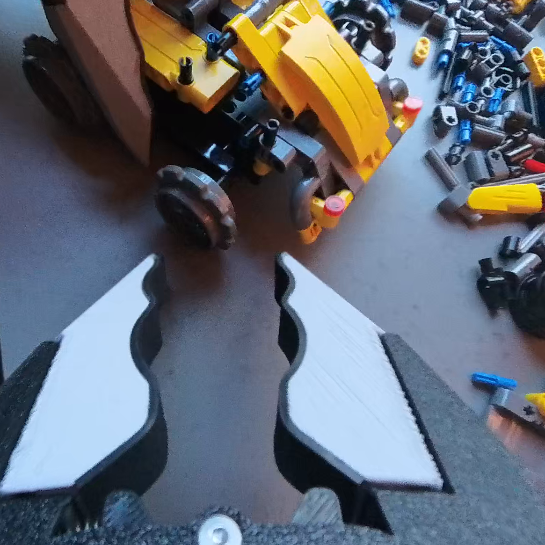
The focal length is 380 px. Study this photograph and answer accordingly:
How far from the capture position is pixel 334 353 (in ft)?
0.30

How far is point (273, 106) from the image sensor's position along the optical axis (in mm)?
155

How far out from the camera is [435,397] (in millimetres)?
82

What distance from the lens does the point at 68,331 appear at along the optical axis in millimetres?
88

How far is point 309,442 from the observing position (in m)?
0.07

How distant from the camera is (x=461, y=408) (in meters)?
0.08

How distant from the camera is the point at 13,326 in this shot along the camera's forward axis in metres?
0.14

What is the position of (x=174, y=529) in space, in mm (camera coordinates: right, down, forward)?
(-14, 36, 49)

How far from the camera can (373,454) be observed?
0.223ft

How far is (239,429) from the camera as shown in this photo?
0.475 ft
